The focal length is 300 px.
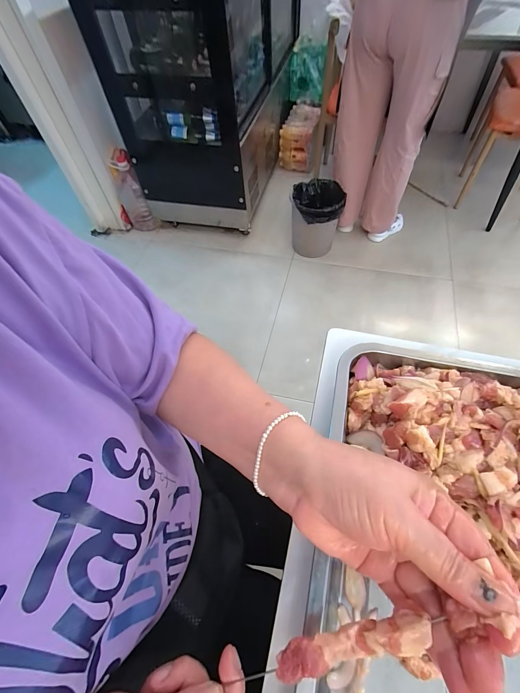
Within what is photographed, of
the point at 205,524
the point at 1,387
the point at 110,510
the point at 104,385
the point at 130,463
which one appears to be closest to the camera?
the point at 1,387

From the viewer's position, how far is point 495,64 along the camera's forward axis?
189.4cm

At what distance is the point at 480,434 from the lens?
250 millimetres

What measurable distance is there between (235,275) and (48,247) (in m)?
1.427

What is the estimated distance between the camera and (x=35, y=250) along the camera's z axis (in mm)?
184

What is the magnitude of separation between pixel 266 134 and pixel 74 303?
1.959 metres

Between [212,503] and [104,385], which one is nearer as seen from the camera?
[104,385]

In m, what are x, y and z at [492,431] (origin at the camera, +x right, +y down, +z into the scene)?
(0.207, 0.078, 0.248)

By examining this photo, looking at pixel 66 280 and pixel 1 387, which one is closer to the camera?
pixel 1 387

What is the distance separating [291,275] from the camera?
1514mm

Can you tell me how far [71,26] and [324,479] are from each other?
174.9cm

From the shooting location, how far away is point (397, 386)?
295mm

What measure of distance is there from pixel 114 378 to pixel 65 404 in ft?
0.211

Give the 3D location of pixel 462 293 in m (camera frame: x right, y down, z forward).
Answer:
(1.014, -0.250, 1.480)

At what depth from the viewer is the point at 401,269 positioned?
1530 mm

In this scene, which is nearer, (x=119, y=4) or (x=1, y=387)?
(x=1, y=387)

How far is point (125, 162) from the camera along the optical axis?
1.572 m

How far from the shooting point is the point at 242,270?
1595mm

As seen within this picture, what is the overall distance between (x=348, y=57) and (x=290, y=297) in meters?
0.937

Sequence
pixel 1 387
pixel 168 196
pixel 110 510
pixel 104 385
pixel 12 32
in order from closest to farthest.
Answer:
pixel 1 387 → pixel 110 510 → pixel 104 385 → pixel 12 32 → pixel 168 196

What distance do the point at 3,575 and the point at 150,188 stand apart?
179.6 cm

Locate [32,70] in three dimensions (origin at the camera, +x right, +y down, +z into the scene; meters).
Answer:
(-0.840, -1.011, 1.271)

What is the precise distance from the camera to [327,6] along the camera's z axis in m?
1.450
